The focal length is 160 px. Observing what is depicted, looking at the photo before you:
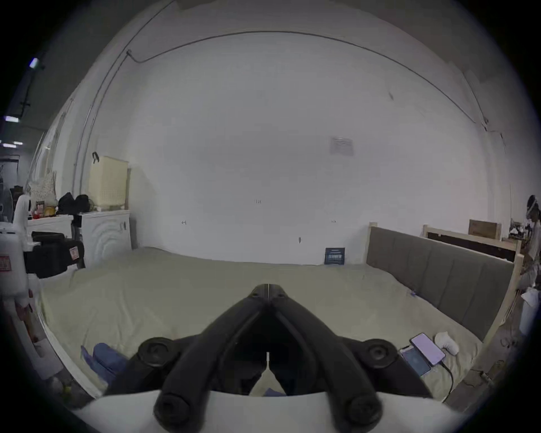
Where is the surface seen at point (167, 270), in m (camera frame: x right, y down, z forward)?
(-0.651, 0.338, 0.840)

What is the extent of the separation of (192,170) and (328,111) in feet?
4.220

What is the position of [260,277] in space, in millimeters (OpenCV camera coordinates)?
(-63, 365, 915)

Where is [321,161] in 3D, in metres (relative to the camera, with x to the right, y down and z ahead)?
(0.403, -0.437, 1.187)

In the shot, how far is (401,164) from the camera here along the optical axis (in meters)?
1.146

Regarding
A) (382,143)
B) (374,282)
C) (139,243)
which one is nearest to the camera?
(374,282)

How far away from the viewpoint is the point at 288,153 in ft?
3.907

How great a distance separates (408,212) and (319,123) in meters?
1.179

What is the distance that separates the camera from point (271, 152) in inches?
47.03

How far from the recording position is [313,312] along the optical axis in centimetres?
57.2

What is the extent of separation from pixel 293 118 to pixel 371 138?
728mm

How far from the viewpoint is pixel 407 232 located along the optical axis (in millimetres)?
1193

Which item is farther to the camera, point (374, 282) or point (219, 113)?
point (219, 113)

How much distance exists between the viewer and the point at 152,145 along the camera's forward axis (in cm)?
120.7

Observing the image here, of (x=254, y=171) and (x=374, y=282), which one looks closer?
(x=374, y=282)

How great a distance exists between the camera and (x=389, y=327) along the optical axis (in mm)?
391

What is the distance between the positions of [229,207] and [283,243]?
50.1 centimetres

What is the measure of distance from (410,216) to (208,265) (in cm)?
184.1

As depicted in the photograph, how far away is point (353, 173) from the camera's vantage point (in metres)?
1.184

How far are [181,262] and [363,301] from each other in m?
1.158

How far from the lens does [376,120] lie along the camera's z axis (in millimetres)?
1129

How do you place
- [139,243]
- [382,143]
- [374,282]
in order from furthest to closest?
[139,243]
[382,143]
[374,282]

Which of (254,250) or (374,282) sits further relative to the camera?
(254,250)
